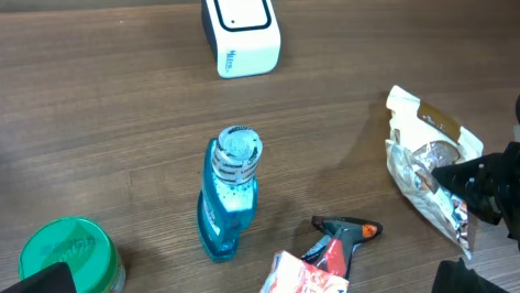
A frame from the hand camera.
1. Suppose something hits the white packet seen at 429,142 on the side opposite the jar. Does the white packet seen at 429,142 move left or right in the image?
Left.
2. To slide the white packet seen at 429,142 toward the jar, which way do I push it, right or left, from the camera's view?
Left.
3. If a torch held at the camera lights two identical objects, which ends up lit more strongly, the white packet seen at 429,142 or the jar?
The jar.
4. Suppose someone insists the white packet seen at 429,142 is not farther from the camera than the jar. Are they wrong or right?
Wrong.
